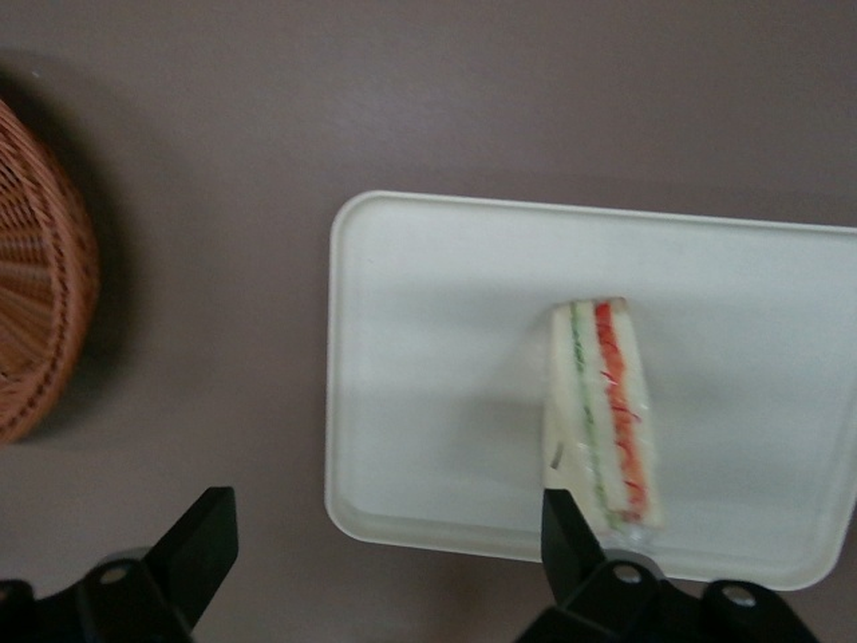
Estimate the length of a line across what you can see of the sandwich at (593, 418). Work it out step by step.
Physical span ≈ 15.2 cm
Edge pixels: (580, 300), (608, 545)
Span in the image = sqrt((608 - 580)^2 + (545 - 300)^2) = 247 px
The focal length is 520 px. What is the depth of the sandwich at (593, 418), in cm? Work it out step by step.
Depth = focal length * physical span / span in the image = 520 * 15.2 / 247 = 32.0 cm
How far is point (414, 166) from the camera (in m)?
0.34
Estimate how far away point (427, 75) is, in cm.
32.9
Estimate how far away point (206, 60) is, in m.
0.34
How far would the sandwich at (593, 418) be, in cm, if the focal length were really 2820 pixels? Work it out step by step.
Depth = focal length * physical span / span in the image = 2820 * 15.2 / 247 = 173.5 cm
